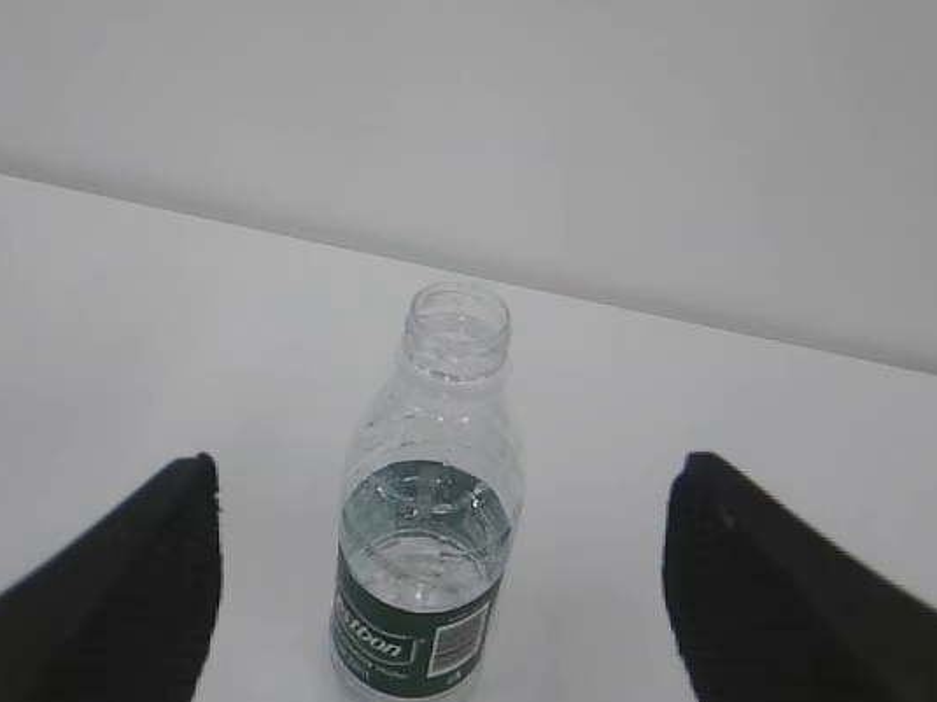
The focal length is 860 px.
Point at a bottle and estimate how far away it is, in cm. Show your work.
Pixel: (429, 529)
Opposite edges: (344, 490), (521, 508)
Span in pixels = √((521 - 344)² + (508 - 490)²) = 178 px
Physical span ≈ 5.9 cm
Depth = focal length × physical span / span in pixels = 860 × 5.9 / 178 = 28.5 cm
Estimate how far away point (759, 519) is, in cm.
9.7
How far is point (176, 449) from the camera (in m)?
0.420
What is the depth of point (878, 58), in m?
0.462
